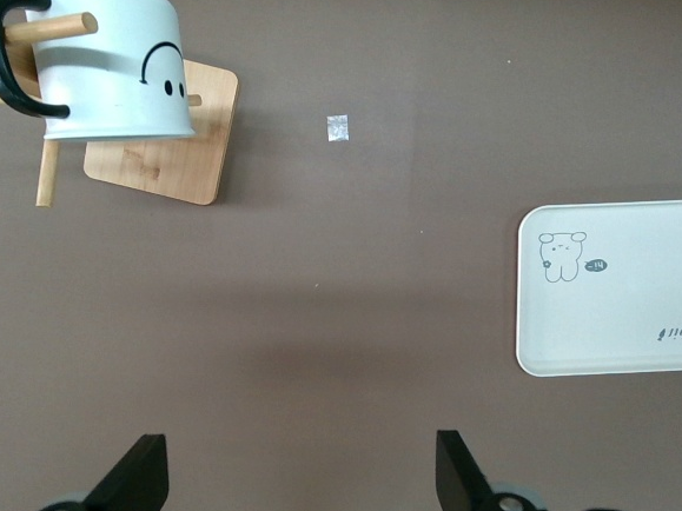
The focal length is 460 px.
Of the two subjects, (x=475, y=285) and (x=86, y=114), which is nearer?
(x=86, y=114)

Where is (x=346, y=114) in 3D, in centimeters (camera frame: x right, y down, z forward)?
(0.7, -16.7, 54.9)

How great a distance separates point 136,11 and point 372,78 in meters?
0.34

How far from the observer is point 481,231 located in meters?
0.57

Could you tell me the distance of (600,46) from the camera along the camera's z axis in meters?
0.55

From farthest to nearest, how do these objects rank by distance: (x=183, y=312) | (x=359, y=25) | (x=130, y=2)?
(x=183, y=312), (x=359, y=25), (x=130, y=2)

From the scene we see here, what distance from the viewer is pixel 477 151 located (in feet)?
1.83

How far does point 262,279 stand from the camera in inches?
22.50

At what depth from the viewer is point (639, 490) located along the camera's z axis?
617mm

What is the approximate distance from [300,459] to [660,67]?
660mm

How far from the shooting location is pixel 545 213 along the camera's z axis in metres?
0.57

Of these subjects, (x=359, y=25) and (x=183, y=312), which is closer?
(x=359, y=25)

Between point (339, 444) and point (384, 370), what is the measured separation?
119 millimetres

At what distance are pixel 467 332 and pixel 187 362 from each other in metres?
0.36

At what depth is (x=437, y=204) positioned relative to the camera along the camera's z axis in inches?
22.20

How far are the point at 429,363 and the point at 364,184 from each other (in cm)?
24.4

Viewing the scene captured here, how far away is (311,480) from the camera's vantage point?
1.990 ft

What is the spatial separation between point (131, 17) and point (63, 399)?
531 mm

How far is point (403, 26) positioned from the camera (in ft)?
1.76

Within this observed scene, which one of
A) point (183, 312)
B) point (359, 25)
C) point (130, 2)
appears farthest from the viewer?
point (183, 312)

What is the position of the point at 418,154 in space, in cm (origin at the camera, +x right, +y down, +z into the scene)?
(9.3, -12.1, 55.6)

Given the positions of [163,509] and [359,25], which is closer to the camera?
[359,25]

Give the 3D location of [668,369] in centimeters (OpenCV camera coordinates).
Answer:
(42.8, 14.9, 59.5)
